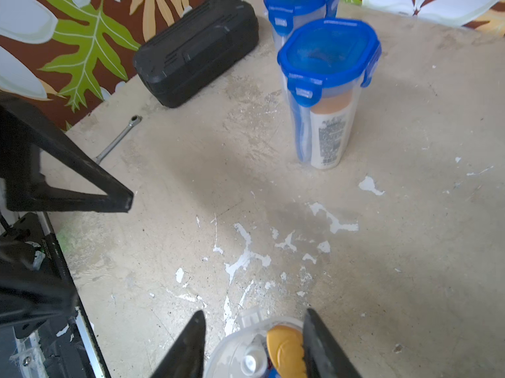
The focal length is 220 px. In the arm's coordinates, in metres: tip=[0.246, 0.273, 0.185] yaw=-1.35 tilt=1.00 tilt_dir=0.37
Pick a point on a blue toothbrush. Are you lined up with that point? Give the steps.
Blue toothbrush: at (301, 136)
Going straight down, the gripper lands at: (271, 326)
Offset right in the image ≈ 0.037 m
Offset up in the image ≈ 0.192 m
Image right, in the arm's axes = (cos(yaw), sin(yaw)) = (cos(-1.35), sin(-1.35)) = (0.219, -0.976)
Image up, in the arm's axes = (-sin(yaw), cos(yaw)) = (0.976, 0.219)
Move = offset right · image right + offset up · image up = 0.037 · (0.219, -0.976) + 0.192 · (0.976, 0.219) = (0.195, 0.006) m
Goal = tip + move = (0.246, 0.273) + (0.195, 0.006) = (0.441, 0.279) m
Length of the move = √(0.195² + 0.006²) = 0.195 m
Lined up (within 0.02 m)? 0.195 ≥ 0.02, so no
